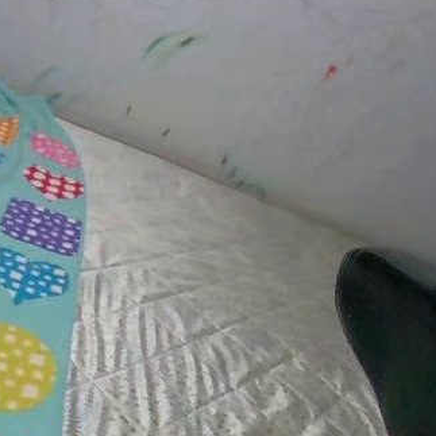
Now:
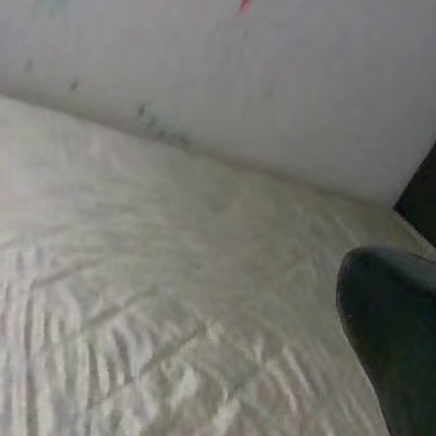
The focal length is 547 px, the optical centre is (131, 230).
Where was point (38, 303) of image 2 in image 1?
[149, 314]
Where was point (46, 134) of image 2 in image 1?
[141, 173]
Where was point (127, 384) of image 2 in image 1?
[228, 392]
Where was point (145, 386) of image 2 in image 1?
[243, 396]
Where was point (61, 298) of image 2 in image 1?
[167, 313]
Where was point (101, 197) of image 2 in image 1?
[193, 233]
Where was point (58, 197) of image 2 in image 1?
[157, 228]
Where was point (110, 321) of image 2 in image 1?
[209, 338]
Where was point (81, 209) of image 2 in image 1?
[177, 241]
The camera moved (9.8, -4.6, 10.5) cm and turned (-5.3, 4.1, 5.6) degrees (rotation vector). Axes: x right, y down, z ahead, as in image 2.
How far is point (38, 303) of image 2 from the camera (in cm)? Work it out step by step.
Same point in image 1: (149, 314)
Lens distortion: small
Without the rotation = (149, 314) rotated by (5.3, -4.1, -5.6) degrees = (115, 263)
Parallax in x = 115 - 38 = 77 px
Pixels from centre = 115 - 131 = -16 px
Depth = (focal length × move right - pixels from centre × move ahead) / parallax = (547 × 9.8 - (-16) × 10.5) / 77 = (5360.6 - (-168)) / 77 = 5528.6 / 77 = 71.8 cm
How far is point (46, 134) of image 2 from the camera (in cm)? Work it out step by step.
Same point in image 1: (141, 173)
Lens distortion: small
Without the rotation = (141, 173) rotated by (5.3, -4.1, -5.6) degrees = (94, 122)
Parallax in x = 94 - 46 = 48 px
Pixels from centre = 94 - 131 = -37 px
Depth = (focal length × move right - pixels from centre × move ahead) / parallax = (547 × 9.8 - (-37) × 10.5) / 48 = (5360.6 - (-388.5)) / 48 = 5749.1 / 48 = 119.8 cm
